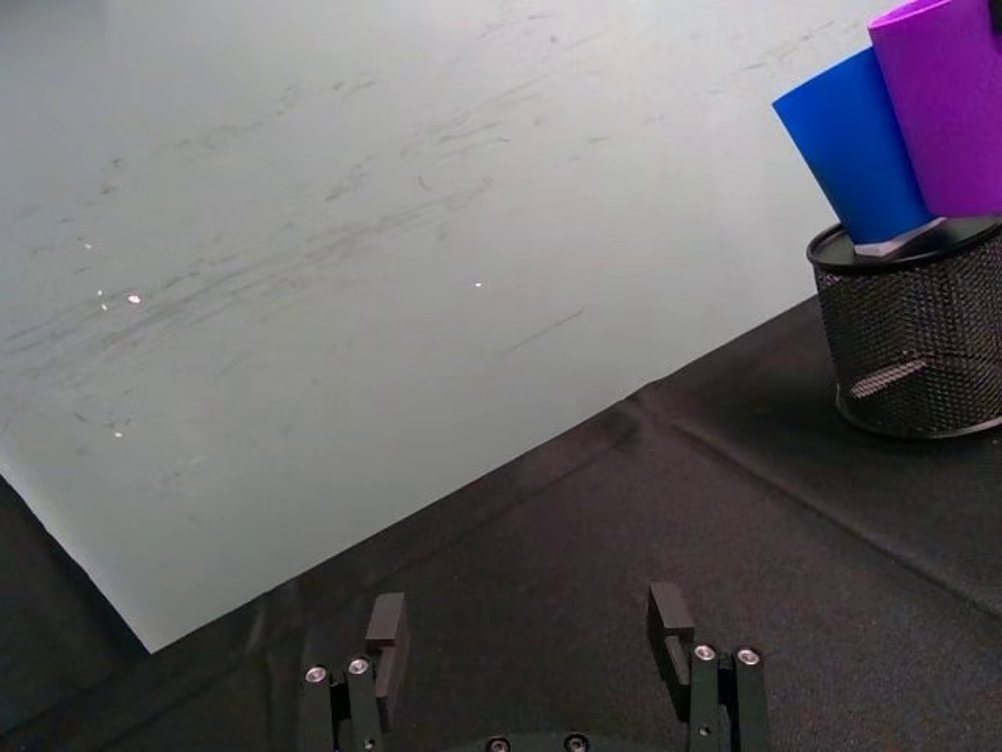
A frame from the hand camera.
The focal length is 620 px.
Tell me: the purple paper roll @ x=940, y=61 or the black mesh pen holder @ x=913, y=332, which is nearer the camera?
The purple paper roll is closer.
